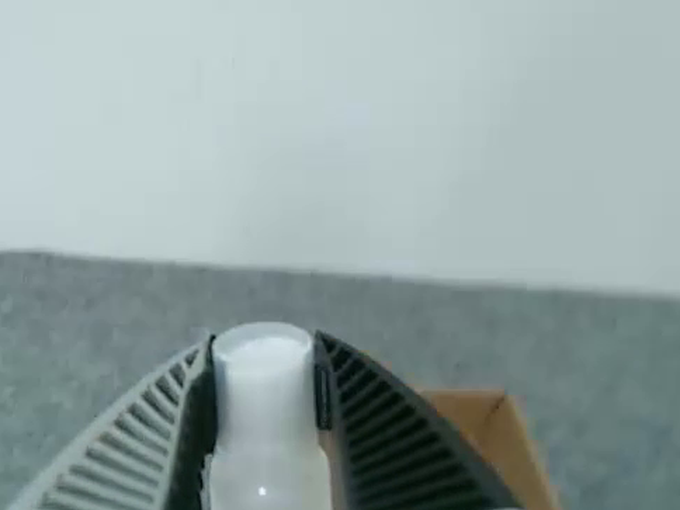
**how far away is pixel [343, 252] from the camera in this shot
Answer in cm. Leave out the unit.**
59

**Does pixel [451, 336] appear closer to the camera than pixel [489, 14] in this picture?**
No.

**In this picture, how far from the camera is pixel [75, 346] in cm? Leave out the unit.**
46

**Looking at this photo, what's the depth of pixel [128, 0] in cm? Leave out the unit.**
43

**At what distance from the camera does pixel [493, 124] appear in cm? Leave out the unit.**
51

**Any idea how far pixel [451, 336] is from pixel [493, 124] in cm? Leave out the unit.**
18

